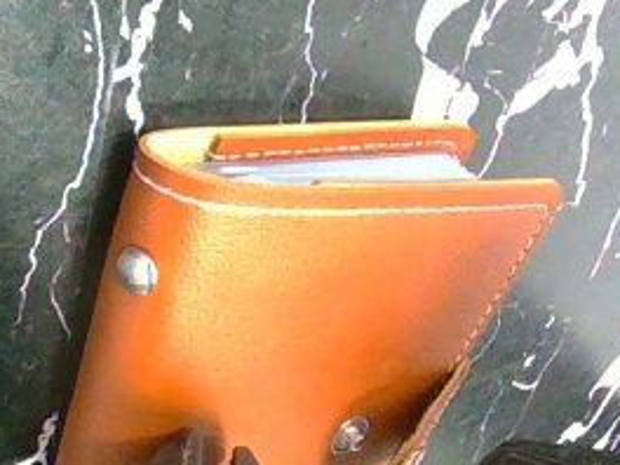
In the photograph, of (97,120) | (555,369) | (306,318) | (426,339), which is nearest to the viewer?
(97,120)

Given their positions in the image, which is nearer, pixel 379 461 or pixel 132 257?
pixel 132 257

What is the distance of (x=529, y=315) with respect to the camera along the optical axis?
0.781ft

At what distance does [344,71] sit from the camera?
0.140 metres

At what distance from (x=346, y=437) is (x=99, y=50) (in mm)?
88

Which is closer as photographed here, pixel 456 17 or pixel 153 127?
pixel 153 127

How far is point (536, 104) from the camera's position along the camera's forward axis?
0.182m

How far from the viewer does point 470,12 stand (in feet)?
0.499

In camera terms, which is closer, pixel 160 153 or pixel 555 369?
pixel 160 153

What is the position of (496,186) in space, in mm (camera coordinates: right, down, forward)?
(28, -7, 146)

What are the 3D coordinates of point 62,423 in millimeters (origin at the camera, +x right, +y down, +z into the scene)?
(-39, 30, 142)

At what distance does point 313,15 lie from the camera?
0.425ft

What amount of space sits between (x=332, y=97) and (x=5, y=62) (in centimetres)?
5.4

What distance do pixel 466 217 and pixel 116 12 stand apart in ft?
0.208

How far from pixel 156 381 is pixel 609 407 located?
0.801 ft

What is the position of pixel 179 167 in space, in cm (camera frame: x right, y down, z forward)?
(-1.6, -0.8, 11.4)

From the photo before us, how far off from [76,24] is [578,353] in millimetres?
211

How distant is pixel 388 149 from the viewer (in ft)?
0.486

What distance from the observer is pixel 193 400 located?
0.444ft

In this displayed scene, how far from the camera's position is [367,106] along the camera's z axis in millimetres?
148

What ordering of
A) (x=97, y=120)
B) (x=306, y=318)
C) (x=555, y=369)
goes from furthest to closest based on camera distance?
1. (x=555, y=369)
2. (x=306, y=318)
3. (x=97, y=120)

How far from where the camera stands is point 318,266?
0.132 meters
